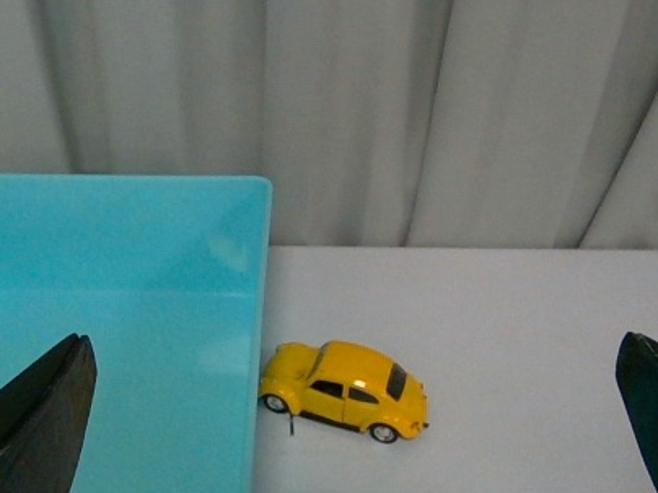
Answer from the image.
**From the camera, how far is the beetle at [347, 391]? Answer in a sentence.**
Relative to the camera, the beetle at [347, 391] sits at a depth of 39.9 centimeters.

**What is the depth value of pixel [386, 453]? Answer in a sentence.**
Looking through the camera, pixel [386, 453] is about 40.6 centimeters away.

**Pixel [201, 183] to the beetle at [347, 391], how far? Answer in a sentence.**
Going straight from pixel [201, 183] to the beetle at [347, 391] covers 17.6 centimeters.

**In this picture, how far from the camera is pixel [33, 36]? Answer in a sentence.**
From the look of it, pixel [33, 36] is 42.9 centimeters from the camera.

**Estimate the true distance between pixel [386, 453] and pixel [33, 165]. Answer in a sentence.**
The straight-line distance between pixel [386, 453] and pixel [33, 165] is 33.9 centimeters.

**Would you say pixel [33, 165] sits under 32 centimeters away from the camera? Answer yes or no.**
No.

